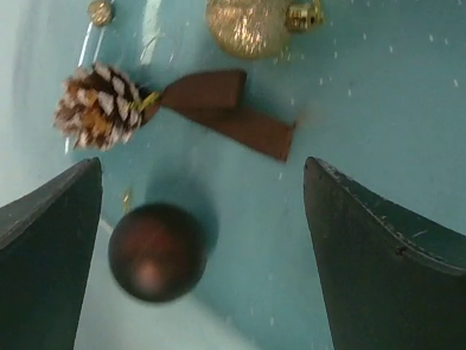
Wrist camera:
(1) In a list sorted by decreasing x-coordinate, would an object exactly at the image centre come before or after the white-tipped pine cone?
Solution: before
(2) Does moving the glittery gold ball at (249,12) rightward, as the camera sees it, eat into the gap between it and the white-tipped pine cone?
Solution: no
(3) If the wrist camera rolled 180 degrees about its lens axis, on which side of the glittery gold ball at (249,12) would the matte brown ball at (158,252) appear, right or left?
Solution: right
